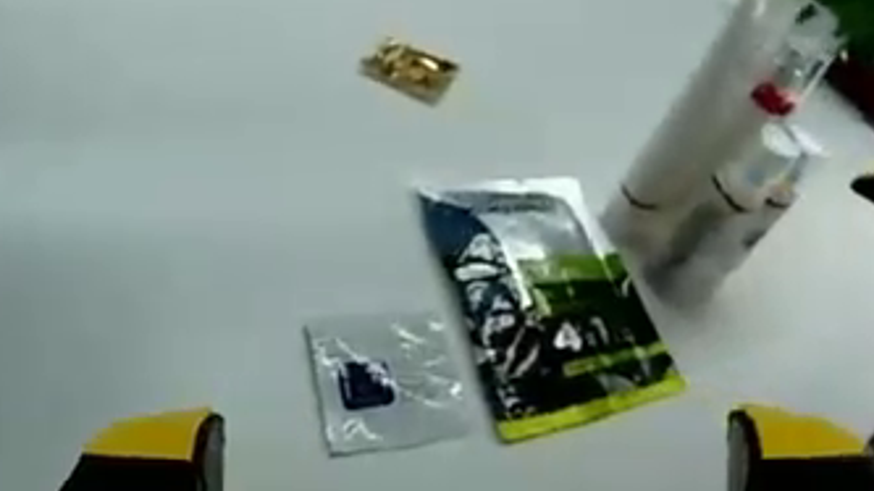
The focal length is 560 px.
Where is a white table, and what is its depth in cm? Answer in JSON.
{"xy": [124, 87], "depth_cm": 29.4}
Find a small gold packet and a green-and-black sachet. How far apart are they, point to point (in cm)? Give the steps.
Small gold packet: at (408, 69), depth ≈ 41.2 cm
Green-and-black sachet: at (547, 300), depth ≈ 28.9 cm
Difference in the image plane ≈ 16.9 cm
Depth difference = 41.2 - 28.9 = 12.3 cm
Straight-line distance = √(difference in the image plane² + depth difference²) = √(16.9² + 12.3²) = 20.9 cm
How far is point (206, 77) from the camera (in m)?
0.328
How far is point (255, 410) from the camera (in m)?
0.194
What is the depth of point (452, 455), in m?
0.210
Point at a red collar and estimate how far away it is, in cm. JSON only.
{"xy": [772, 101], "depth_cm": 30.0}
